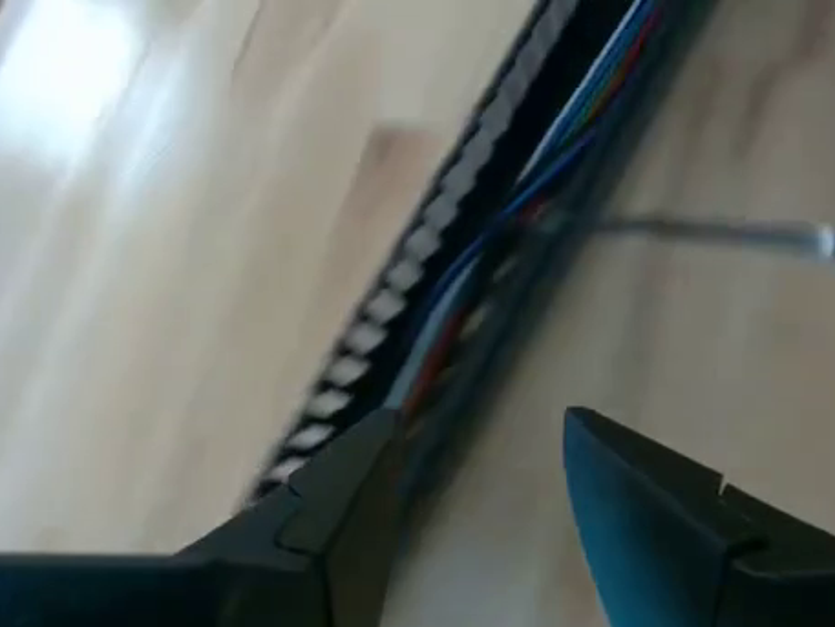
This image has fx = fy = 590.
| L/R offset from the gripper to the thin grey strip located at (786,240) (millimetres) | right 122 |
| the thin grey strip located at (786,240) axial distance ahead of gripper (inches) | 4.7 |
